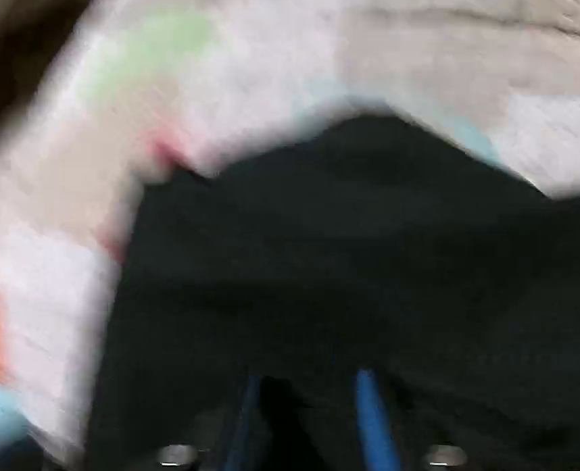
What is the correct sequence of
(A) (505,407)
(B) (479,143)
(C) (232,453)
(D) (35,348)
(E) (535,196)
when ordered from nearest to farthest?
(C) (232,453), (A) (505,407), (E) (535,196), (B) (479,143), (D) (35,348)

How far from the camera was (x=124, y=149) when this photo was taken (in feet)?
0.681

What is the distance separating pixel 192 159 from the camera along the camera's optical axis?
19.1 cm

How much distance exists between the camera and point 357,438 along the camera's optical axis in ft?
0.383

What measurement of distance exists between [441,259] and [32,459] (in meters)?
0.168

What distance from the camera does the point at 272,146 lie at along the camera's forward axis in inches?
6.85

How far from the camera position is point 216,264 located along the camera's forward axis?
0.154m

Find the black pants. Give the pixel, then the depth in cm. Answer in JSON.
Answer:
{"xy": [449, 290], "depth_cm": 12.7}

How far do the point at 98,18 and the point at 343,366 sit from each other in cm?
34.2

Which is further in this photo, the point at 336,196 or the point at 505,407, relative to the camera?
the point at 336,196

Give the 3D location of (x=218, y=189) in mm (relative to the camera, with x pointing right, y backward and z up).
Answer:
(-29, -170, 19)

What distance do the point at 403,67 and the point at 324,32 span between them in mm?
50

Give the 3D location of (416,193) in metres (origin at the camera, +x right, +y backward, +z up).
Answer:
(0.045, -0.143, 0.015)

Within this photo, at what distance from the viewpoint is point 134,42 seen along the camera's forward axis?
25.1 centimetres

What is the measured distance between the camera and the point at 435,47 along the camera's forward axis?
18.0 cm

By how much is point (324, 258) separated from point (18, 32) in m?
1.225

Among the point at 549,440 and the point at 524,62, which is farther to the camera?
the point at 524,62

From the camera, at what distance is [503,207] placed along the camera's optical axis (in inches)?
5.18
